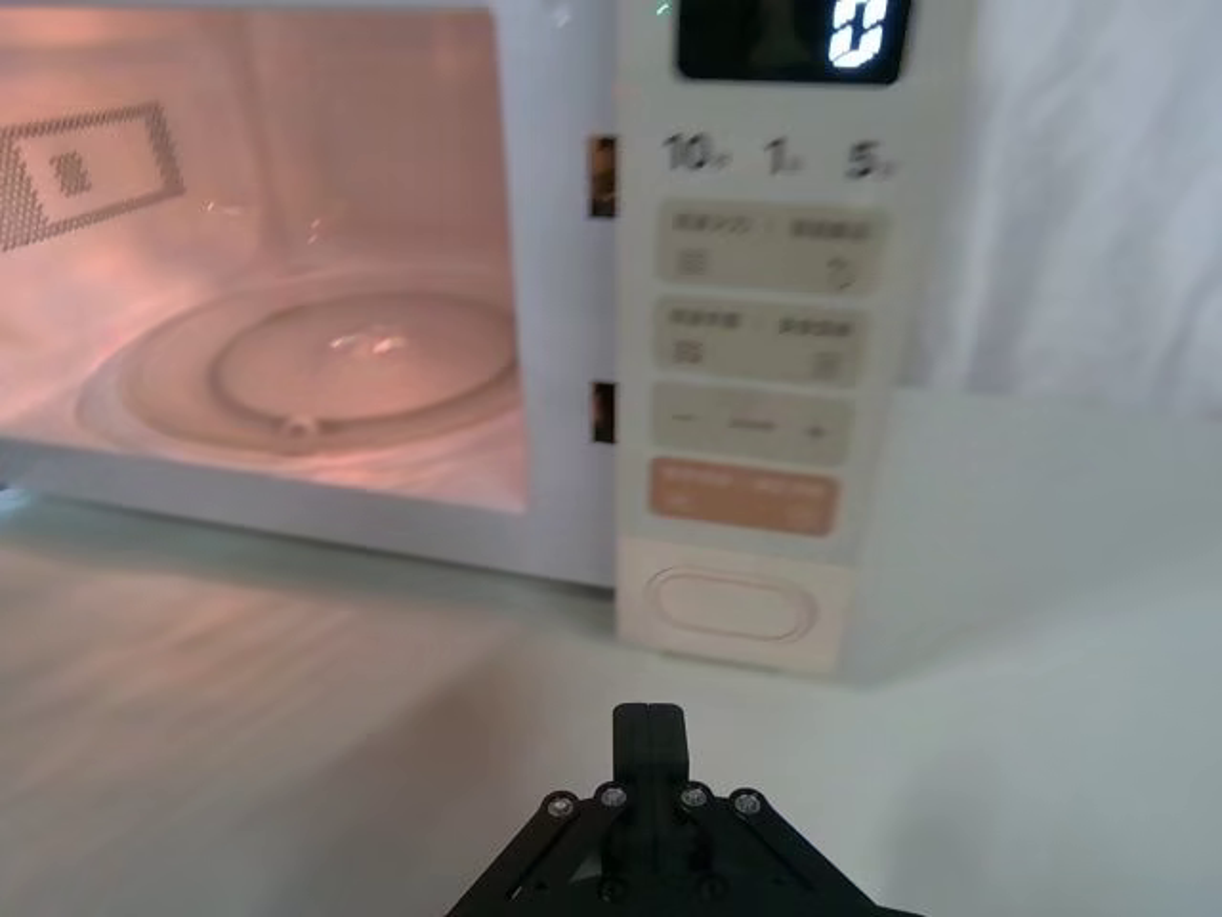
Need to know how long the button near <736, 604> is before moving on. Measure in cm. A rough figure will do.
Looks like 6 cm.
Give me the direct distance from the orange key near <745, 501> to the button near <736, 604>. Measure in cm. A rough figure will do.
Somewhere around 4 cm.
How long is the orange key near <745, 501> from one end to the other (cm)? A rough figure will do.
Around 6 cm, longest side.
